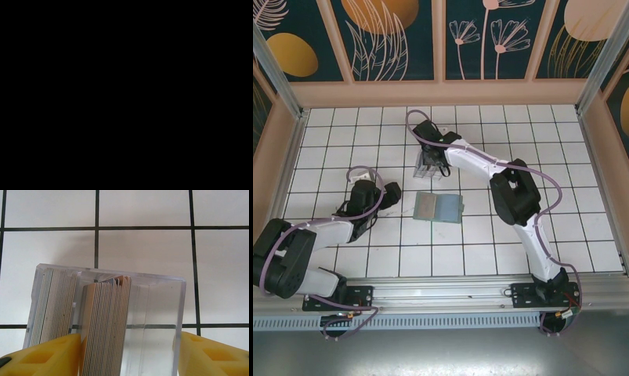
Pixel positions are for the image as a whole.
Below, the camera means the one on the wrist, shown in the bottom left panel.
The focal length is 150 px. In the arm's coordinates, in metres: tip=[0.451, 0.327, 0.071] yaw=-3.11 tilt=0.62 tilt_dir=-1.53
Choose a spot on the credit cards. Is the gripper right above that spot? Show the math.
Credit cards: at (107, 322)
Spot straight below the gripper: (127, 341)
Error right in the image ≈ -0.011 m
Error up in the image ≈ 0.012 m
Image right, in the arm's axes = (cos(yaw), sin(yaw)) = (cos(-3.11), sin(-3.11)) = (-1.000, -0.032)
Image up, in the arm's axes = (-sin(yaw), cos(yaw)) = (0.032, -1.000)
Move = error right × image right + error up × image up = -0.011 × (-1.000, -0.032) + 0.012 × (0.032, -1.000) = (0.011, -0.012) m
New position = tip + move = (0.451, 0.327) + (0.011, -0.012) = (0.462, 0.315) m
Length of the move = √(0.011² + (-0.012)²) = 0.016 m
Lined up (within 0.02 m)? 0.016 < 0.02, so yes
